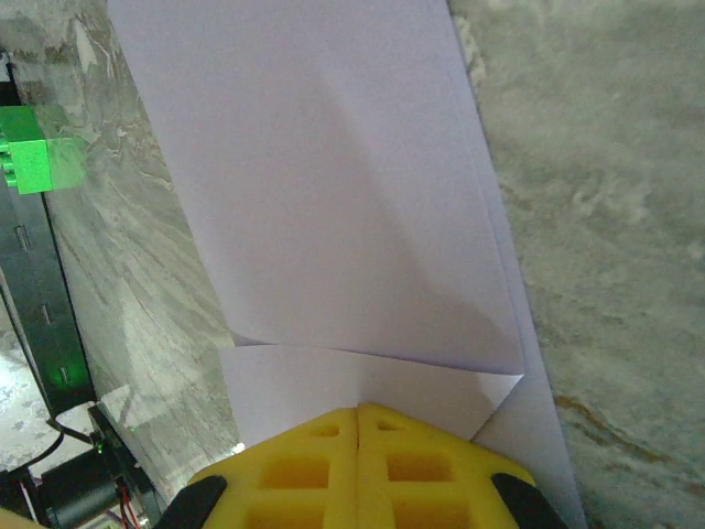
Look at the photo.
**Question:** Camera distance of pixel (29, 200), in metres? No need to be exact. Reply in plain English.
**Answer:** About 0.33 m from the camera.

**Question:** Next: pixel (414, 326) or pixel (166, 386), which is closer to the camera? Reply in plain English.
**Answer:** Pixel (414, 326) is nearer the lens.

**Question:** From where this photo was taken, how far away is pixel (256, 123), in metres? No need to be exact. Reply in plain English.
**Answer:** 0.09 m from the camera.

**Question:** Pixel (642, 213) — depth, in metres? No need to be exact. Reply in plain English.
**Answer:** About 0.05 m.

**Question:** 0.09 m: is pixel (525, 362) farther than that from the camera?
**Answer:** no

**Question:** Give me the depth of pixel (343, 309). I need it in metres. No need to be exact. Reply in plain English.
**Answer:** It's 0.09 m away.

